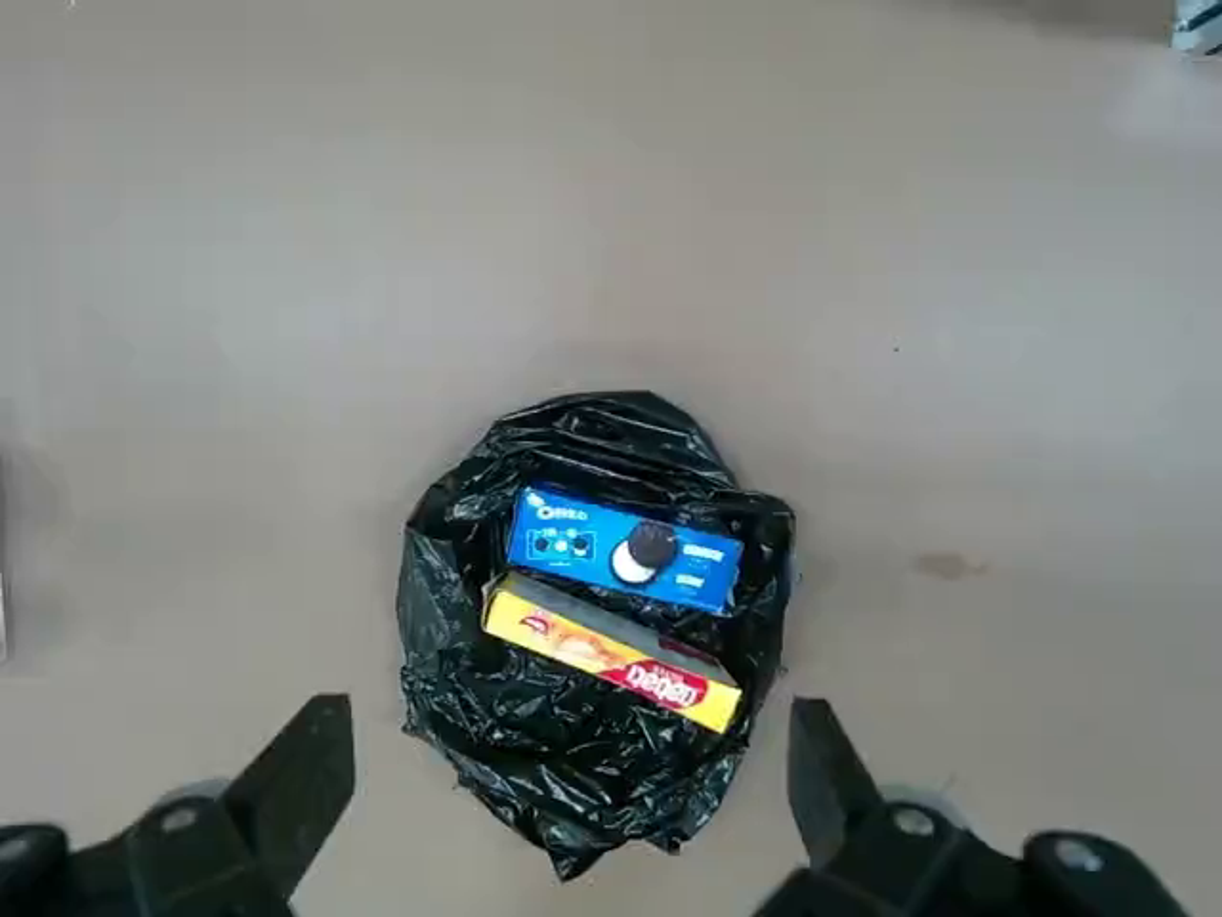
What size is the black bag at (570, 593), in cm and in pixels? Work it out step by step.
Actual span ~ 33.3 cm
Edges: (444, 475), (742, 755)
Span in pixels = sqrt((742 - 444)**2 + (755 - 475)**2) = 409 px
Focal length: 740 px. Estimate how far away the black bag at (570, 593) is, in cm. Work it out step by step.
Distance from the camera = focal length * actual span / span in pixels = 740 * 33.3 / 409 = 60.2 cm
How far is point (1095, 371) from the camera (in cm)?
63.4
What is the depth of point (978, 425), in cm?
63.6
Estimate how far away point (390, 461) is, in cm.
62.3
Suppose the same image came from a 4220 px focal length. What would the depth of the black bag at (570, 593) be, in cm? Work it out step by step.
Distance from the camera = focal length * actual span / span in pixels = 4220 * 33.3 / 409 = 343.6 cm
